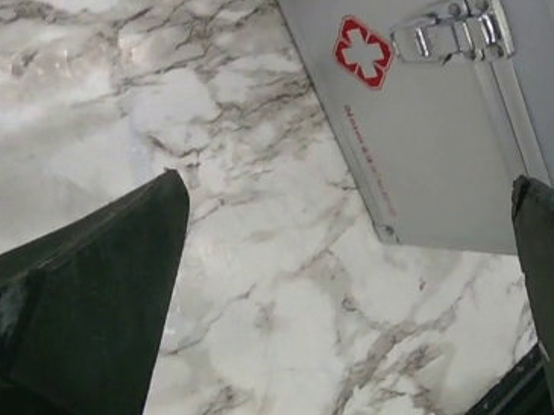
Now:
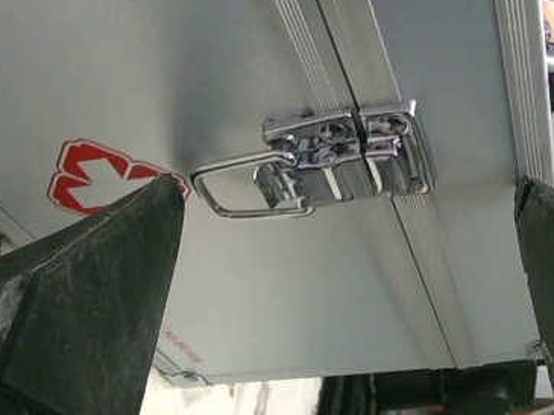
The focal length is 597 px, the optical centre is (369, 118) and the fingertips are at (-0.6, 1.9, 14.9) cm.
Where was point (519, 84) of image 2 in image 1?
out of view
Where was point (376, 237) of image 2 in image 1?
[486, 98]
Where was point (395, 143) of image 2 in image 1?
[483, 15]
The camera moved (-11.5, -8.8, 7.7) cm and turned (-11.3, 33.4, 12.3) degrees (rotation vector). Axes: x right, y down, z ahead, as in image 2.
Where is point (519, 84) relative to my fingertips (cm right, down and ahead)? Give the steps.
Match in image 1: out of view, so can't triangulate
Estimated depth ≈ 13.2 cm
Right of the camera = (x - centre x) · depth / focal length = (519 - 369) · 13.2 / 597 = 3.3 cm
Down from the camera = (y - centre y) · depth / focal length = (84 - 118) · 13.2 / 597 = -0.8 cm
Offset = (right, down, depth) - fingertips = (3.3, -0.8, 13.2) - (-0.6, 1.9, 14.9) = (3.9, -2.7, -1.7) cm
Between the fingers? no
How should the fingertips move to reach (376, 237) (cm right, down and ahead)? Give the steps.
Match in image 1: (486, 98)
Lens distortion: small
With the camera's turn undone = (486, 98) rotated by (11.3, -33.4, -12.3) degrees = (102, -16)
Parallax in x = 102 - 376 = -274 px
Pixels from centre = 102 - 369 = -267 px
Depth = (focal length · move right - pixels from centre · move ahead) / parallax = (597 · (-11.5) - (-267) · 7.7) / (-274) = (-6865.5 - (-2055.9)) / (-274) = -4809.6 / (-274) = 17.6 cm
Right of the camera = (x - centre x) · depth / focal length = (376 - 369) · 17.6 / 597 = 0.2 cm
Down from the camera = (y - centre y) · depth / focal length = (237 - 118) · 17.6 / 597 = 3.5 cm
Offset = (right, down, depth) - fingertips = (0.2, 3.5, 17.6) - (-0.6, 1.9, 14.9) = (0.8, 1.6, 2.7) cm
Between the fingers? no
